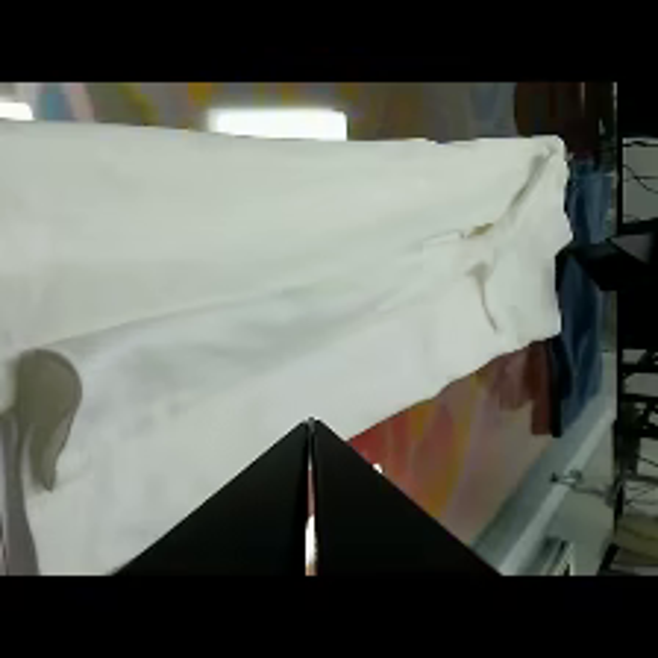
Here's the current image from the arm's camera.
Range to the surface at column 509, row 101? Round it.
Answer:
68 cm
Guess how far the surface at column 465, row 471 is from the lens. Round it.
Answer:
73 cm
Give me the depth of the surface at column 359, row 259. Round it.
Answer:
46 cm
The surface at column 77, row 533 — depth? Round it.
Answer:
29 cm
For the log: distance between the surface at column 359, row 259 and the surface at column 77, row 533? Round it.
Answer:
25 cm
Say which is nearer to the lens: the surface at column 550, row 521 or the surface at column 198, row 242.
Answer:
The surface at column 198, row 242
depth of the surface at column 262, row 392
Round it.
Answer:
39 cm
